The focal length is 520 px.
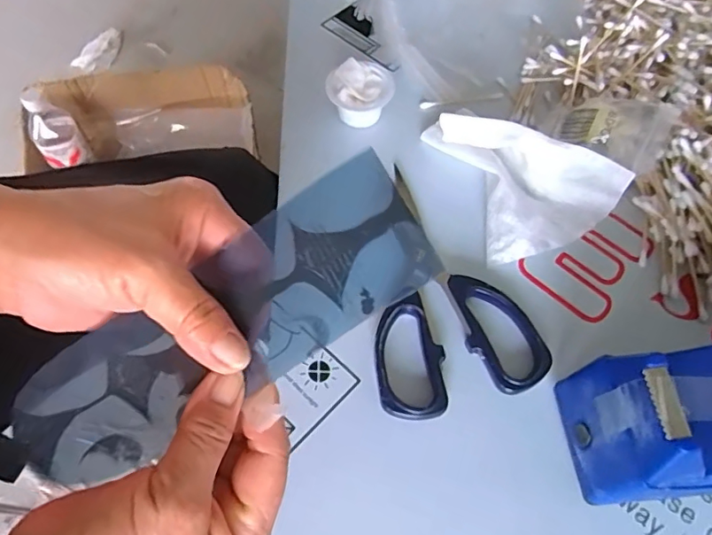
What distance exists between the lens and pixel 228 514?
205mm

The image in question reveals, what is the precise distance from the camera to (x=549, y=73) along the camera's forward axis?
45.0cm

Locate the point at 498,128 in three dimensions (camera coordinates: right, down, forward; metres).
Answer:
(0.103, -0.100, 0.377)

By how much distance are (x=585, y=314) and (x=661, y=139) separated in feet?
0.475

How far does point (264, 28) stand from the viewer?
3.932 feet

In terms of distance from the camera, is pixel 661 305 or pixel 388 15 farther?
pixel 388 15

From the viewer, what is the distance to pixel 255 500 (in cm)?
20.8

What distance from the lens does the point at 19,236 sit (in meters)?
0.193

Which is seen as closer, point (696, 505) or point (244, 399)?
point (244, 399)

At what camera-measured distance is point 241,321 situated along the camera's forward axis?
225 mm

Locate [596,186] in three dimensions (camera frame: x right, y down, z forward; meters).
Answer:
(0.170, -0.057, 0.369)

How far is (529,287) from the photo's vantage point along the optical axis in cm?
37.3

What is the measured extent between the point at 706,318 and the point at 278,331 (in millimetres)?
300

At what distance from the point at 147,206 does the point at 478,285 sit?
22.6cm

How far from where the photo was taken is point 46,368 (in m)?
0.229

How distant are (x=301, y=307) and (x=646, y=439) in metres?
0.170

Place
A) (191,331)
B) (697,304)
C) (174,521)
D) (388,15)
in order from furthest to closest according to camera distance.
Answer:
(388,15)
(697,304)
(191,331)
(174,521)

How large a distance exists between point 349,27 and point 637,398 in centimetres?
40.2

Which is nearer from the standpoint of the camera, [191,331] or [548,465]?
[191,331]

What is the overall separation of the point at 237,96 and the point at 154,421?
0.773 meters

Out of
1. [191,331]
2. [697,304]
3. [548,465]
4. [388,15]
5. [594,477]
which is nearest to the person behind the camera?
[191,331]

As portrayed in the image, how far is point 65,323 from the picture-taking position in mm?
224

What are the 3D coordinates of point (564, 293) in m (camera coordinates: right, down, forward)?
(0.148, 0.019, 0.370)
